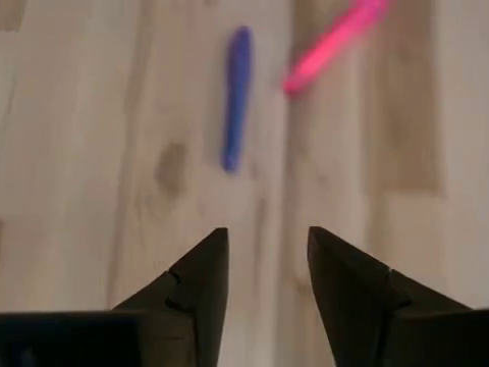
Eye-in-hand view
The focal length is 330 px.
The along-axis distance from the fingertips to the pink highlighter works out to 121 mm.
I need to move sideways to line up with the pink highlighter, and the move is 56 mm right.
